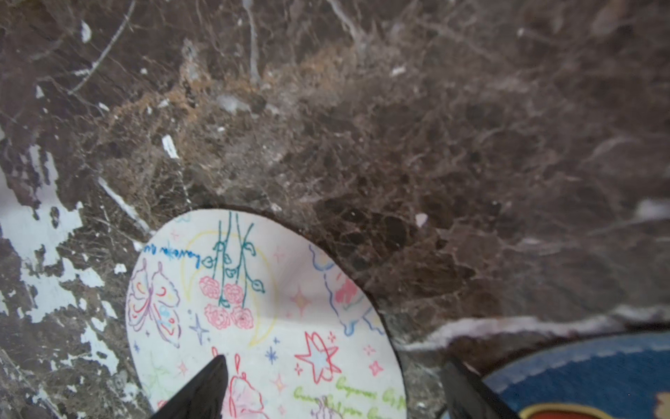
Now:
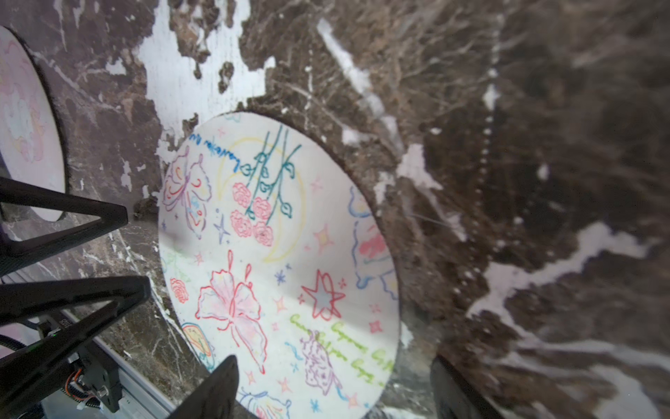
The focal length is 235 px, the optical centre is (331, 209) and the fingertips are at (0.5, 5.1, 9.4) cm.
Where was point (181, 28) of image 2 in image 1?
[16, 186]
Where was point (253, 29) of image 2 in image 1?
[63, 185]
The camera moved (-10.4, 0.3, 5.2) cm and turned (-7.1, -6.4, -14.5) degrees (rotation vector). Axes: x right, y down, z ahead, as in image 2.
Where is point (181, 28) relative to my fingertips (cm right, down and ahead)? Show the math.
Same point in image 1: (16, 186)
Lens distortion: small
With the camera's turn undone = (16, 186) rotated by (7.1, 6.4, 14.5) degrees = (87, 92)
Shift in x = 87 − 181 = -94 px
Pixels from centre = 87 − 331 = -244 px
Depth = (focal length × move right − pixels from centre × move ahead) ÷ shift = (235 × (-10.4) − (-244) × 5.2) ÷ (-94) = (-2444 − (-1268.8)) ÷ (-94) = -1175.2 ÷ (-94) = 12.5 cm
Right of the camera ≈ -8.1 cm
Down from the camera ≈ -9.0 cm
Offset = (right, down, depth) − fingertips = (-8.1, -9.0, 12.5) − (0.5, 5.1, 9.4) = (-8.6, -14.1, 3.1) cm
Would closing now pinch that exact spot? no
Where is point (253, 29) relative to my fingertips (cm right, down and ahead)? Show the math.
Same point in image 1: (63, 185)
Lens distortion: small
With the camera's turn undone = (63, 185) rotated by (7.1, 6.4, 14.5) degrees = (125, 101)
Shift in x = 125 − 253 = -128 px
Pixels from centre = 125 − 331 = -206 px
Depth = (focal length × move right − pixels from centre × move ahead) ÷ shift = (235 × (-10.4) − (-206) × 5.2) ÷ (-128) = (-2444 − (-1071.2)) ÷ (-128) = -1372.8 ÷ (-128) = 10.7 cm
Right of the camera ≈ -3.6 cm
Down from the camera ≈ -7.7 cm
Offset = (right, down, depth) − fingertips = (-3.6, -7.7, 10.7) − (0.5, 5.1, 9.4) = (-4.1, -12.8, 1.3) cm
Would closing now pinch that exact spot? no
